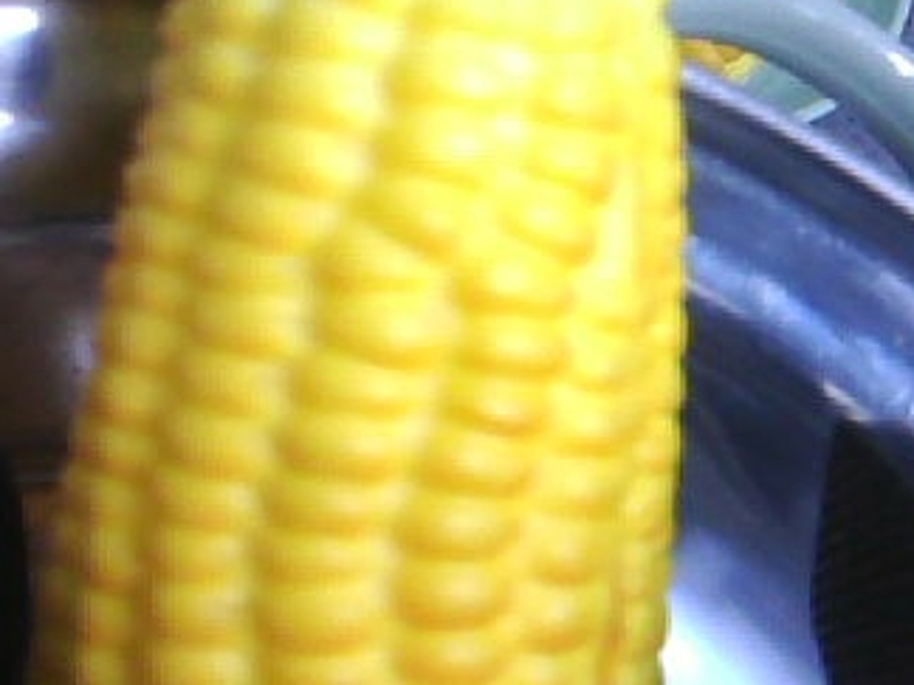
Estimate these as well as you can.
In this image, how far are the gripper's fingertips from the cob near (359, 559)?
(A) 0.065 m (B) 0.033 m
(B) 0.033 m
